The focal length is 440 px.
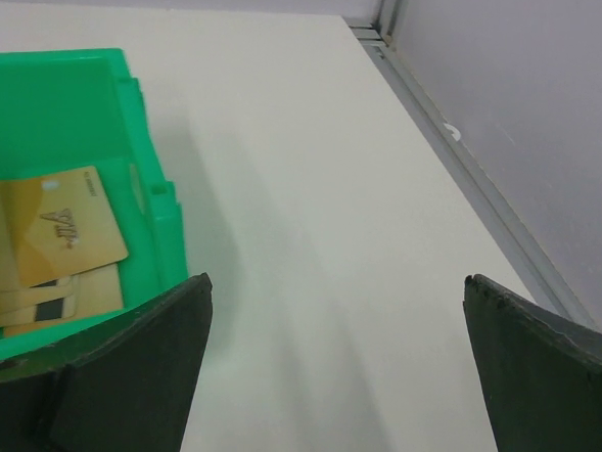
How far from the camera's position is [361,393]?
9.25 inches

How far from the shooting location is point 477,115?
0.443 meters

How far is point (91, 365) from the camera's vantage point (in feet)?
0.266

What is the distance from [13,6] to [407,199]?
41.6 cm

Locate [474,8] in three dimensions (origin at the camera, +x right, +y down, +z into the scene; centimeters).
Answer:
(17.4, -21.7, 42.7)

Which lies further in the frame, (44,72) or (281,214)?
(281,214)

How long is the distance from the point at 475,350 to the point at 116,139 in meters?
0.262

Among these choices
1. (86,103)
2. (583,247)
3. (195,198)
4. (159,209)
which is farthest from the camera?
(583,247)

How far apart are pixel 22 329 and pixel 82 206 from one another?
0.276 feet

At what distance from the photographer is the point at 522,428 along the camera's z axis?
9.7 centimetres

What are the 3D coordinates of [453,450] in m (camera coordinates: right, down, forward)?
(0.079, 0.116, 0.220)

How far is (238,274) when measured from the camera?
0.276 metres

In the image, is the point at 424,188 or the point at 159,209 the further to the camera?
the point at 424,188

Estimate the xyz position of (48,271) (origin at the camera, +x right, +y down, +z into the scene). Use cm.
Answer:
(-13.6, 2.5, 25.1)

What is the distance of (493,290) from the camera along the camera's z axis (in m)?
0.118

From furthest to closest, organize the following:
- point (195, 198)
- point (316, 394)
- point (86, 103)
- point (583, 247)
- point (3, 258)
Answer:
point (583, 247) > point (195, 198) > point (86, 103) > point (3, 258) > point (316, 394)

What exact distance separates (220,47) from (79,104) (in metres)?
0.211

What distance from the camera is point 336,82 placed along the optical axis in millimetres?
442

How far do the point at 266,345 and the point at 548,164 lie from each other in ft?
0.946

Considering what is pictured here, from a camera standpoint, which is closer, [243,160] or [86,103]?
[86,103]

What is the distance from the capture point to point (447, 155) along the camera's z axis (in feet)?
1.369

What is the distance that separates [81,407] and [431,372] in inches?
8.28

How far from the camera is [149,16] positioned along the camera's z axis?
47.3 centimetres
